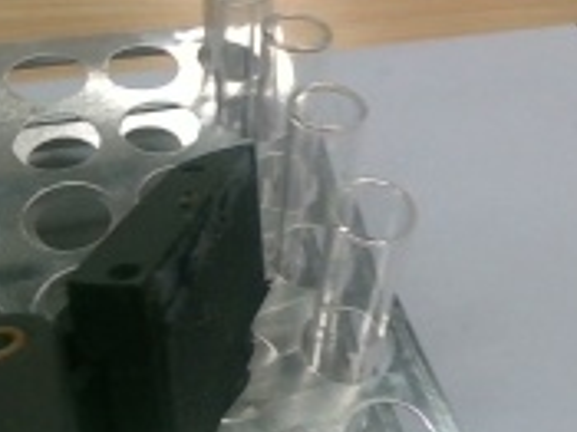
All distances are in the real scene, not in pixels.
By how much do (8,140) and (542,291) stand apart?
17.8cm

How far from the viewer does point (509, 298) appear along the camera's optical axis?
0.816 ft

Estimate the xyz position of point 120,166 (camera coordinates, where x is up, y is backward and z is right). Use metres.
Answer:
(0.012, -0.177, -0.038)

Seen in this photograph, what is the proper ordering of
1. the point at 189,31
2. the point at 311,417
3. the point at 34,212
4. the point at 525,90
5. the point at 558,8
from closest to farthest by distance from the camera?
1. the point at 311,417
2. the point at 34,212
3. the point at 189,31
4. the point at 525,90
5. the point at 558,8

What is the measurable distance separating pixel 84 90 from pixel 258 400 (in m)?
0.10

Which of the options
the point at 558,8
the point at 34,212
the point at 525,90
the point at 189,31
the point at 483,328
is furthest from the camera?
the point at 558,8

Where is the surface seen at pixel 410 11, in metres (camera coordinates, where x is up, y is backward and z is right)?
(0.114, -0.389, 0.068)

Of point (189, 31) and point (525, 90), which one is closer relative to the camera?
point (189, 31)

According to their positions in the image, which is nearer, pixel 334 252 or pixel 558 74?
pixel 334 252

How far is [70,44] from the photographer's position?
20.3 cm

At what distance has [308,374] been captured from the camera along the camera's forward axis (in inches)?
5.79

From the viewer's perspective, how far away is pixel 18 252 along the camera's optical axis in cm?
16.0

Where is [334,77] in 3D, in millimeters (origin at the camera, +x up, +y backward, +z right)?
(62, -319, 21)

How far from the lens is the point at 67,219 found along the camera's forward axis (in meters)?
0.17

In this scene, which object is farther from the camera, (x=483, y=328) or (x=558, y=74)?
(x=558, y=74)

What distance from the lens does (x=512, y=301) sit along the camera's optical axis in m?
0.25

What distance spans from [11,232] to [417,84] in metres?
0.20

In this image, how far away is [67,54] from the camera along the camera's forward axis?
7.87 inches

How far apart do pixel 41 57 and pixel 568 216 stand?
197 mm

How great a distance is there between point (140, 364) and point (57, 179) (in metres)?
0.11

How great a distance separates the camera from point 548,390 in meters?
0.23

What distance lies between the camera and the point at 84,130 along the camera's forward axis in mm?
184

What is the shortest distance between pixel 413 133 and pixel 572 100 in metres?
0.09
